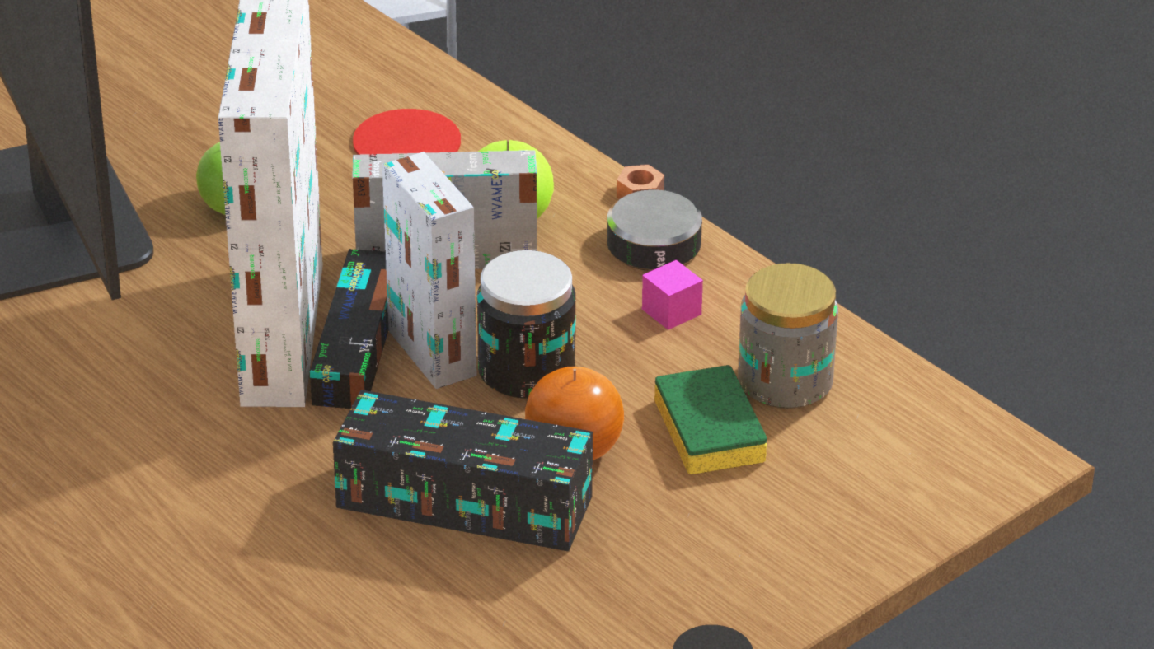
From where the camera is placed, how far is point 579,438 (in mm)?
2460

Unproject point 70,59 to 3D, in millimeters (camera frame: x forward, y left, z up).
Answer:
(2445, 400, 209)

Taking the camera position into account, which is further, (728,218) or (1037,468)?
(728,218)

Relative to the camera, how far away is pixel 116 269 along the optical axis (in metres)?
2.510

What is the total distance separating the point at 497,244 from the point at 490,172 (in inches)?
2.98

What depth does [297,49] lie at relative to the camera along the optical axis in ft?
8.224

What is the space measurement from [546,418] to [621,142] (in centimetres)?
161.7

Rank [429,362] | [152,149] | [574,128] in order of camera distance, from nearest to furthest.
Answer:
[429,362] < [152,149] < [574,128]

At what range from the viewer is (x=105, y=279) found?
252.6 centimetres

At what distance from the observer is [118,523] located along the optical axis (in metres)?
2.482

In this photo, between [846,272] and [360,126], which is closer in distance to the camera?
[360,126]

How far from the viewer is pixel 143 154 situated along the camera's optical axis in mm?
2901

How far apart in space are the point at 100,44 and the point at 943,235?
1.285 m

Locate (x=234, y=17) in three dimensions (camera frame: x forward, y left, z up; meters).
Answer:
(3.096, 0.343, 0.307)

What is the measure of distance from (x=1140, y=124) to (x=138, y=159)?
1698mm

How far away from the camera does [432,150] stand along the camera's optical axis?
114.25 inches

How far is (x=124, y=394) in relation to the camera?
261.3 cm
